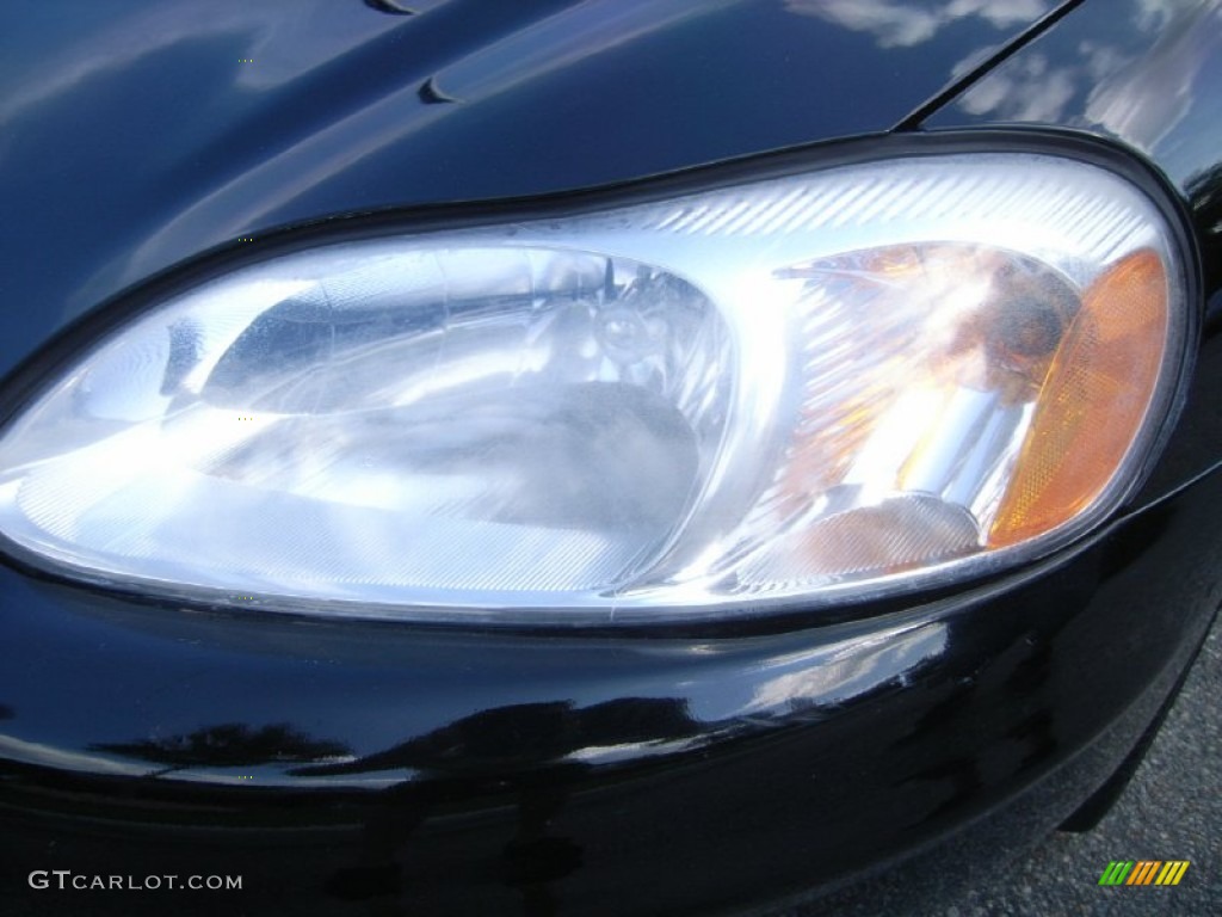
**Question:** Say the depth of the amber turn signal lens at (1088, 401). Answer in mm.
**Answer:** 851mm

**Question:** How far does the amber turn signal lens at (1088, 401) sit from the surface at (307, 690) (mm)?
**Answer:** 346mm

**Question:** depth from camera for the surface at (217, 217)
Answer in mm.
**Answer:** 818mm

